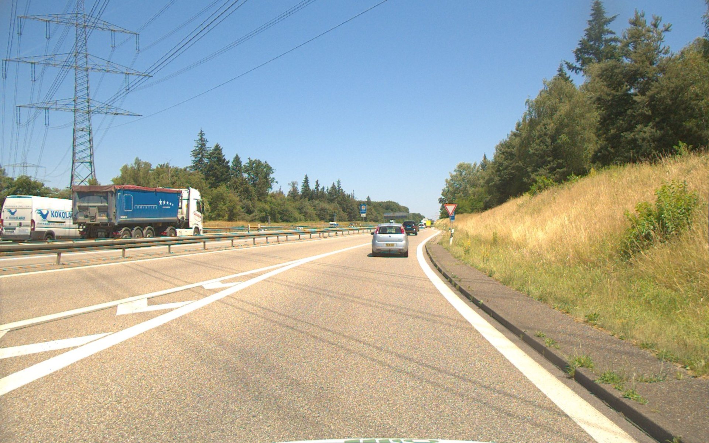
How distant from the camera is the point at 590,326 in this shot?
821cm

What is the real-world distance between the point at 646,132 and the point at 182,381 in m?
34.2

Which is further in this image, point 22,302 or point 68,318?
point 22,302

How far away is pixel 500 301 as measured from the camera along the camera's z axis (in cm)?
1105

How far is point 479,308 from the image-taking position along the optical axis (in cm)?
1100

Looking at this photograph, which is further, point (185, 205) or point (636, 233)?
point (185, 205)

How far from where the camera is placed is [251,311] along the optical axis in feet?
33.4

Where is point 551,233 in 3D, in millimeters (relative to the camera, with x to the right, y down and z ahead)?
(6178, 466, 19240)

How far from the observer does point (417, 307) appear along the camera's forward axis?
11.0 meters

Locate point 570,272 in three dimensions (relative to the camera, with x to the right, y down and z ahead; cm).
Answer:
(497, 123, 1411)

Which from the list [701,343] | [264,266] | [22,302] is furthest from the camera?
[264,266]

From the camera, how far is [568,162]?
63.8 metres

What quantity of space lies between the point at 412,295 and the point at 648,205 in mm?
5840

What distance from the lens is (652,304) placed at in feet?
30.6

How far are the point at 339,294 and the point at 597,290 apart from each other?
5.21 m

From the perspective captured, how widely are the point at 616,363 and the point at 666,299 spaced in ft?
12.6

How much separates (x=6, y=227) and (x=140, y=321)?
1042 inches

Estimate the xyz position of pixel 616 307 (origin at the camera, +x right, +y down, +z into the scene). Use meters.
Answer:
(3.84, 1.28, 8.92)

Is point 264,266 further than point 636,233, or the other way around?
point 264,266

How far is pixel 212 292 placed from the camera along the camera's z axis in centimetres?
1272

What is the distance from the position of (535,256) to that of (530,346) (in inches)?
424

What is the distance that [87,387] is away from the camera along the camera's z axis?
17.3 ft

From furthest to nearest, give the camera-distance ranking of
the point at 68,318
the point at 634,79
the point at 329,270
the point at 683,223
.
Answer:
the point at 634,79 > the point at 329,270 > the point at 683,223 > the point at 68,318
